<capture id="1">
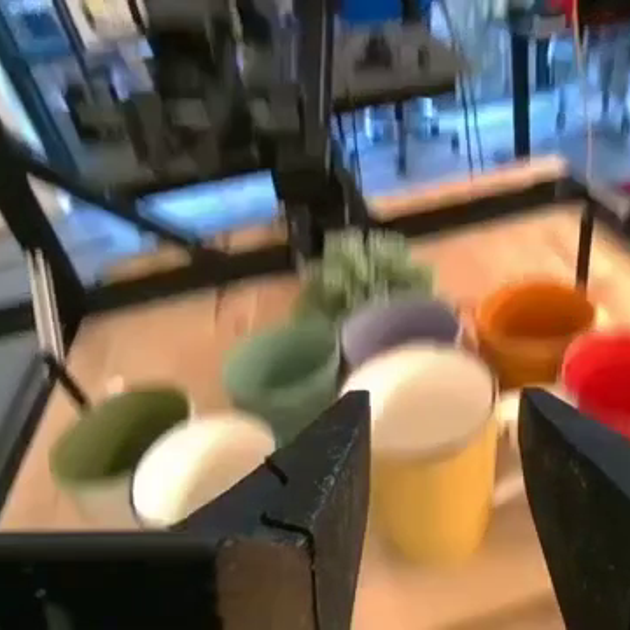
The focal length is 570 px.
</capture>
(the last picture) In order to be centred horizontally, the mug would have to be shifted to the left.
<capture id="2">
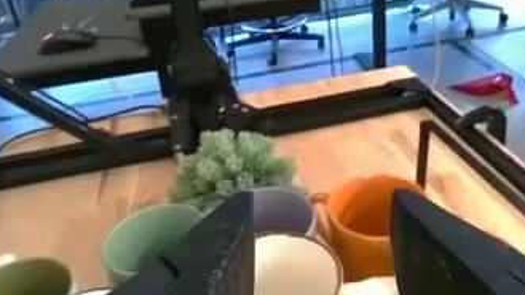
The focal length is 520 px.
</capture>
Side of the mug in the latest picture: left.
